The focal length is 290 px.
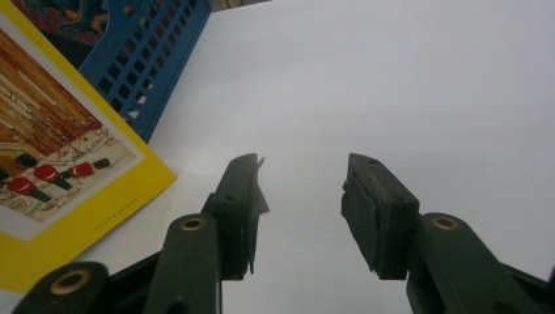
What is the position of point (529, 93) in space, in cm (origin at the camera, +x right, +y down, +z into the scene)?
(17.7, -4.5, 19.8)

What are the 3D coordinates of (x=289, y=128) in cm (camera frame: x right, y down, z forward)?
(1.1, -2.5, 24.6)

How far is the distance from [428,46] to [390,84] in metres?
0.052

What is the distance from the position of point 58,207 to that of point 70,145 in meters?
0.049

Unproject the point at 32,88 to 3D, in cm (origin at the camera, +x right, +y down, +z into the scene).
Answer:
(-14.7, -4.1, 16.9)

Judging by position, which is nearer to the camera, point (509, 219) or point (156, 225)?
point (509, 219)

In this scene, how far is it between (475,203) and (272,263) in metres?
0.133

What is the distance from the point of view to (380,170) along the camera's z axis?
86mm

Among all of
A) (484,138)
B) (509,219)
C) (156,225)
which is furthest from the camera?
(156,225)

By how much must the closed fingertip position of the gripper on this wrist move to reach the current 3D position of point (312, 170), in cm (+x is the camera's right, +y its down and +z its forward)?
(1.8, 0.4, 10.6)

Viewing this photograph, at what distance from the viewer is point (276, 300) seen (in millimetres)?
179

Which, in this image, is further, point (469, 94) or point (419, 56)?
point (419, 56)

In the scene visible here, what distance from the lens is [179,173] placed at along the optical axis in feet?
0.850

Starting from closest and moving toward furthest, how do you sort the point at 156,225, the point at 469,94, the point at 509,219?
1. the point at 509,219
2. the point at 469,94
3. the point at 156,225

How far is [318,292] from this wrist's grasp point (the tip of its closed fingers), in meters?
0.099

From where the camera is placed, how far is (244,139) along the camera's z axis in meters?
0.256

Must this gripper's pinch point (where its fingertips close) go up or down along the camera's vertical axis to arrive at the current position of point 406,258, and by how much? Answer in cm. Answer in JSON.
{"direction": "down", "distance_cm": 2.0}

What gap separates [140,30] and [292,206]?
0.236 meters

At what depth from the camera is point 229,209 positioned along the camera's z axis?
7.3cm

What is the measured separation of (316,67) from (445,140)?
135 mm

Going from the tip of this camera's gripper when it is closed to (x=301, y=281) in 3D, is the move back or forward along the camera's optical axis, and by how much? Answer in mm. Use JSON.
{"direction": "forward", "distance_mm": 67}

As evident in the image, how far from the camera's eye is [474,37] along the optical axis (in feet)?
0.779

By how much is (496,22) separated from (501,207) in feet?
0.553

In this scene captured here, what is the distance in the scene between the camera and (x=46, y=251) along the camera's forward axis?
212 mm

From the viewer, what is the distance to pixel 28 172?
0.185 m

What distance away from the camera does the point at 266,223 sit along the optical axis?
20.8 cm
